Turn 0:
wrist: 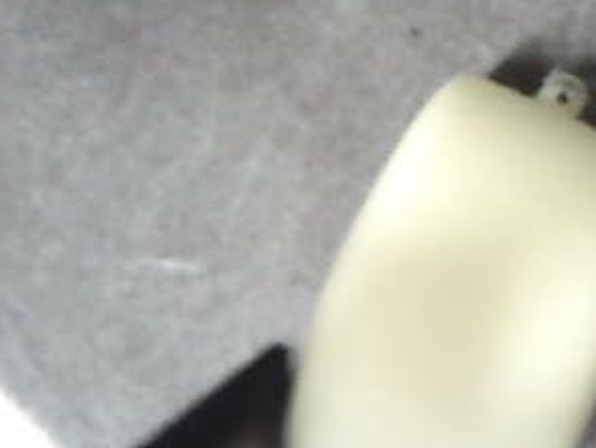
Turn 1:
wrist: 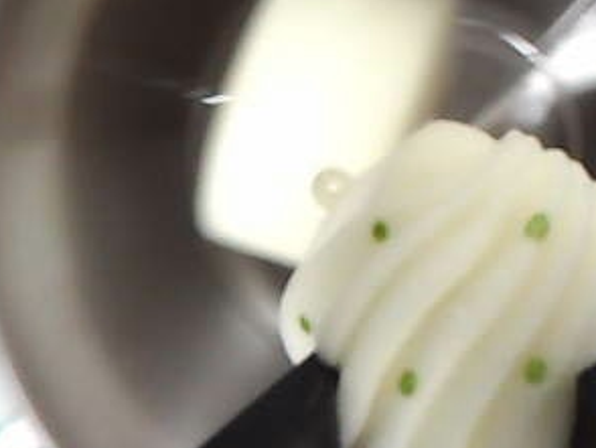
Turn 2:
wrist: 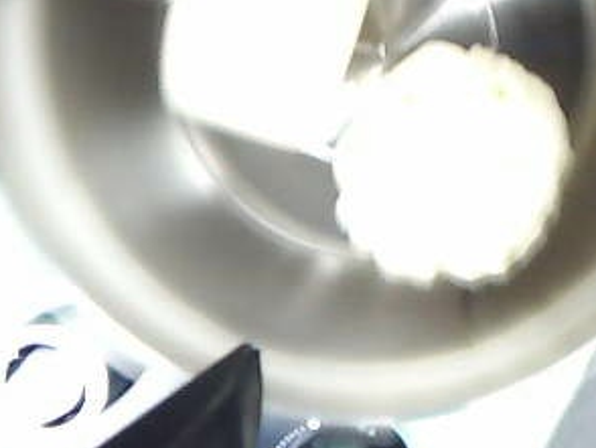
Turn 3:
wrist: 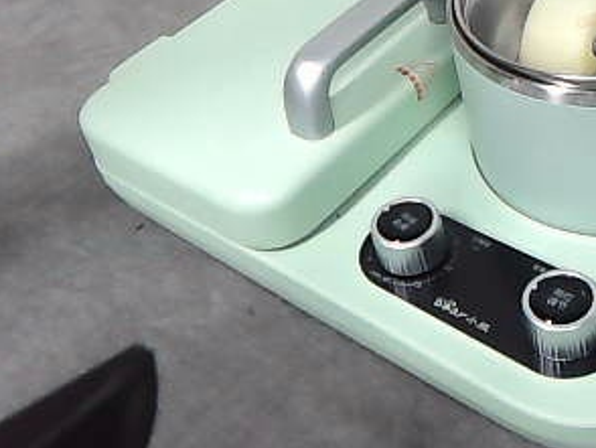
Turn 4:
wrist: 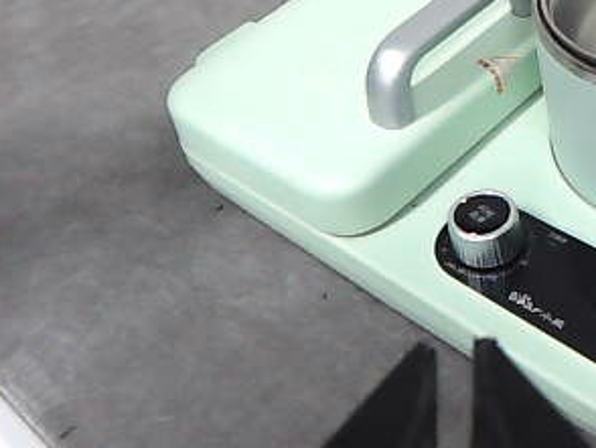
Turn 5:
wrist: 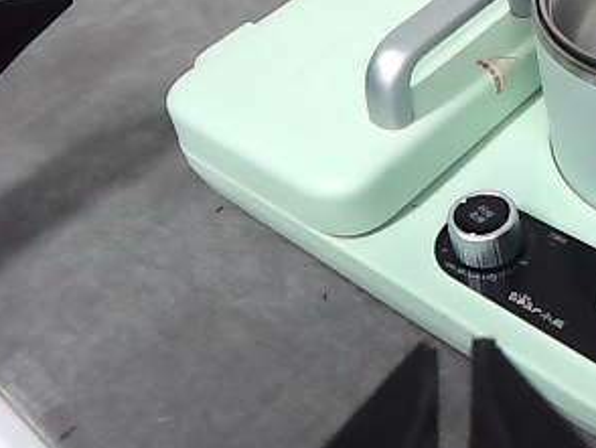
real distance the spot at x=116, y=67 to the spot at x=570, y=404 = 19.1 inches
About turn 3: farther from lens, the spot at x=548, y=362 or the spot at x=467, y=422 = the spot at x=467, y=422
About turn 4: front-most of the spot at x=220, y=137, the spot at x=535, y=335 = the spot at x=535, y=335
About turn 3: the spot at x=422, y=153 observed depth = 18.8 inches
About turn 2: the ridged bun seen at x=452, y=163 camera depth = 7.6 inches
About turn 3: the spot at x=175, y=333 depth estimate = 20.2 inches
